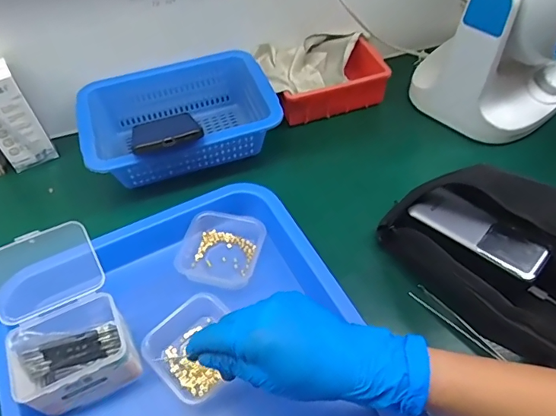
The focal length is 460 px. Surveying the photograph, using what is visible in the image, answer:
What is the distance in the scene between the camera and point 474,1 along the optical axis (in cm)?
49.7

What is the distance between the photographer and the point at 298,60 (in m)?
0.629

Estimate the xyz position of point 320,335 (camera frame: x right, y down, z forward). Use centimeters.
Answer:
(2.9, 8.6, 31.0)

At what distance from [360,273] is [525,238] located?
6.61 inches

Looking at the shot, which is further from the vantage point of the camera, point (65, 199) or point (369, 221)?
point (65, 199)

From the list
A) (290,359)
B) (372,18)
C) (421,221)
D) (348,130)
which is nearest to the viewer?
(290,359)

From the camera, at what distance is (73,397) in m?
0.382

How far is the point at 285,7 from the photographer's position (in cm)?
61.4

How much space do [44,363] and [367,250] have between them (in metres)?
0.338

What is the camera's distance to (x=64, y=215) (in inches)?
23.80

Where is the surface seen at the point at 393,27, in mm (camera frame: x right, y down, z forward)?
(200, -312, 795)

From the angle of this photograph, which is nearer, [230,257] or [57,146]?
[230,257]

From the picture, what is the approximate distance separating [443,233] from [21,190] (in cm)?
51.4

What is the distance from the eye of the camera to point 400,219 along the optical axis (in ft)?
1.541

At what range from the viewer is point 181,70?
60.7 centimetres

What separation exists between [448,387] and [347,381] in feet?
0.242

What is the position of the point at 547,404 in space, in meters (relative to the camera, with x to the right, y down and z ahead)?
(0.185, 0.135, 0.319)

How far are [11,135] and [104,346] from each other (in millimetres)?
297

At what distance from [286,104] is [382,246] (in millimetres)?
221

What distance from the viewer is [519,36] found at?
0.519 meters

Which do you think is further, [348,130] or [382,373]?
[348,130]

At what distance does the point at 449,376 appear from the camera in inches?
12.43

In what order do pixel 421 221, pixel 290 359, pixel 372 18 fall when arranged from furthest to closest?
pixel 372 18
pixel 421 221
pixel 290 359
